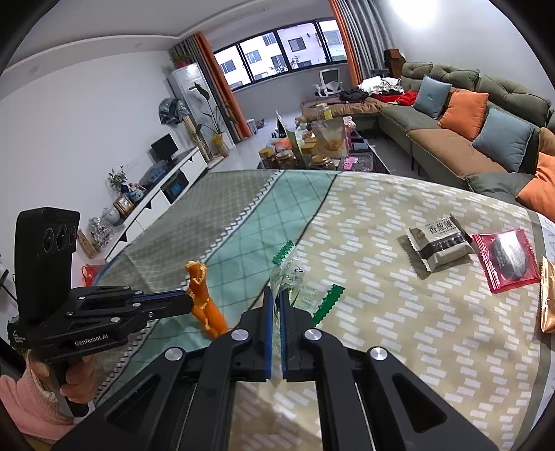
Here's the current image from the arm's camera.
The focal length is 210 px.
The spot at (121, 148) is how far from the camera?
Roughly 174.6 centimeters.

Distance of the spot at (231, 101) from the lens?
Roughly 296.4 centimeters from the viewpoint.

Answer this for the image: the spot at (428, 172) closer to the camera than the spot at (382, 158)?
yep

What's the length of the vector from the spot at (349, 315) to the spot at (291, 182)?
They're about 19.1 centimeters apart.

